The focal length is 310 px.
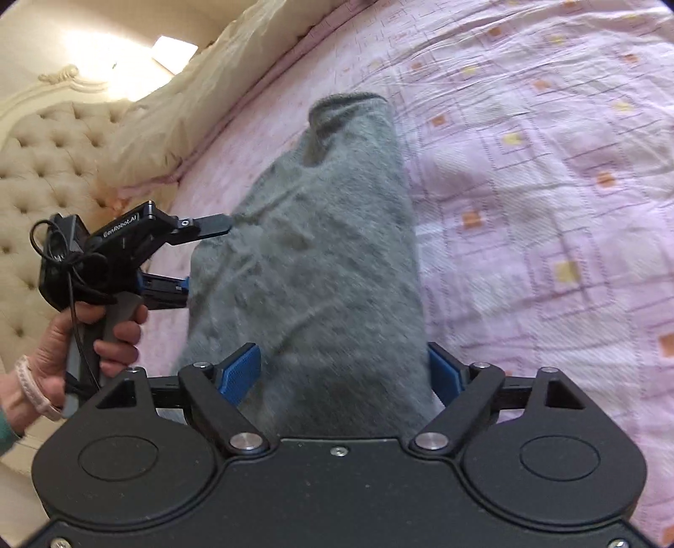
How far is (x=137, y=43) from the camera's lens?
1077mm

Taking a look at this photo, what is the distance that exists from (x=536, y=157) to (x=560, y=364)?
0.109 m

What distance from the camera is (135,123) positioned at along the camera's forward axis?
0.719 metres

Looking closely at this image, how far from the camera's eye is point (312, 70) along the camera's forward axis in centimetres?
39.2

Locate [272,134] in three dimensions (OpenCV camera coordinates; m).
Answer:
(-0.092, -0.188, 0.382)

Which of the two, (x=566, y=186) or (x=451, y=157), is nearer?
(x=566, y=186)

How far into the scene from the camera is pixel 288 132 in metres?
0.348

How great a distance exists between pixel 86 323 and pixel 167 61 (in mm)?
1789

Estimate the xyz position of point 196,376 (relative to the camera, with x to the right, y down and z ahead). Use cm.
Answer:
(-4.2, 2.9, 8.1)

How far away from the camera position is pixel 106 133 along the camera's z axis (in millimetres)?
917

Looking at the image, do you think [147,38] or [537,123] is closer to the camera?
[537,123]

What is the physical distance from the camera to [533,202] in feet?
0.442

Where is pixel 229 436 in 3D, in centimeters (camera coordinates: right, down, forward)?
(-2.3, 3.3, 5.6)

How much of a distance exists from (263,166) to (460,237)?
0.922 feet

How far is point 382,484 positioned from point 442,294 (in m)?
0.119

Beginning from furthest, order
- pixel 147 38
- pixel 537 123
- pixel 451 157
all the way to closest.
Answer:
1. pixel 147 38
2. pixel 451 157
3. pixel 537 123

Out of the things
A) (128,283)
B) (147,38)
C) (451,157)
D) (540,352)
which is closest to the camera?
(540,352)

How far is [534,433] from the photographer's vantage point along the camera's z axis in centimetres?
5.1

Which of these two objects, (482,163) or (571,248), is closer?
(571,248)

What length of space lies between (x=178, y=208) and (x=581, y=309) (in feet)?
2.299

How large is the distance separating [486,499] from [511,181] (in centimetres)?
15.5

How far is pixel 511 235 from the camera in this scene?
5.46 inches

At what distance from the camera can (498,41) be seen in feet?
0.565
